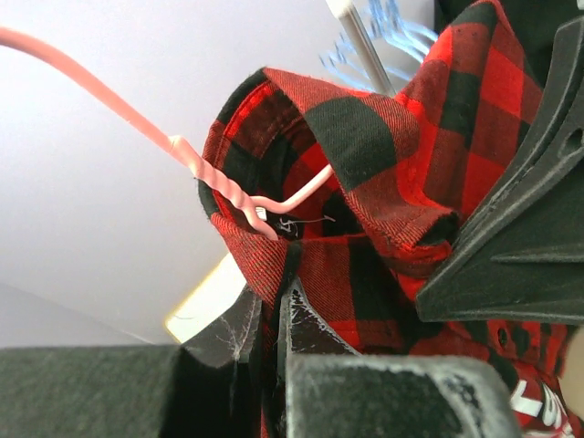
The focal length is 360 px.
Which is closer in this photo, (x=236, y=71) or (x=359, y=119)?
(x=359, y=119)

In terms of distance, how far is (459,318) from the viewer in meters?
0.140

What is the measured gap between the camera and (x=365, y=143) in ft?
0.440

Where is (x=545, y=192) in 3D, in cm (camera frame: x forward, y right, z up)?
(11.7, 8.3, 1.0)

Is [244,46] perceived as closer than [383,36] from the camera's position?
No

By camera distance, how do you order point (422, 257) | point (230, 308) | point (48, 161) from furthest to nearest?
point (48, 161) → point (422, 257) → point (230, 308)

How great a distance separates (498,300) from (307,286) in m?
0.075

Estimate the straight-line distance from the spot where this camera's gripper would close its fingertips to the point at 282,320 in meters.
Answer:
0.053

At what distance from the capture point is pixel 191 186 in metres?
0.672

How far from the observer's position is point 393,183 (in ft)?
0.470

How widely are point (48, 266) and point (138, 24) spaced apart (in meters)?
0.429

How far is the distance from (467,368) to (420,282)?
122 millimetres

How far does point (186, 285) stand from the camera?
2.548 feet

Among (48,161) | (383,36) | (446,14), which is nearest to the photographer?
(383,36)

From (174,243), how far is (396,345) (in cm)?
61.5

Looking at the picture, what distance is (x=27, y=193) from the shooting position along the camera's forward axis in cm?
54.0

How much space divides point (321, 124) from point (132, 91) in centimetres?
51.6

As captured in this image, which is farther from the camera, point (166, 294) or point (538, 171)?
point (166, 294)

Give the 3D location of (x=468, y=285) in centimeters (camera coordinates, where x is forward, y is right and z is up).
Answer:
(13.5, 6.6, -2.4)

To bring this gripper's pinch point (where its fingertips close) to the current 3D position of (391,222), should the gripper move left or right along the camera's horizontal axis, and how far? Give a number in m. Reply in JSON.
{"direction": "right", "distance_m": 0.044}

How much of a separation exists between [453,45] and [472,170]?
67 mm

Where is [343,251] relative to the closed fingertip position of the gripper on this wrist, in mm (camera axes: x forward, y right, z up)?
(30, 32, 10)

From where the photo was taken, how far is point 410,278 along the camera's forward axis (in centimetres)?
15.1

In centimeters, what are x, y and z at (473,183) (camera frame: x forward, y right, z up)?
(19.2, 9.6, 2.1)

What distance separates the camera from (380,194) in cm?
13.8

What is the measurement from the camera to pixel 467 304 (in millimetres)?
137

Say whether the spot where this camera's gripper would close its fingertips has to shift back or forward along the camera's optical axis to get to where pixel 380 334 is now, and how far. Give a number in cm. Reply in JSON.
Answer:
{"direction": "forward", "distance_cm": 2.4}
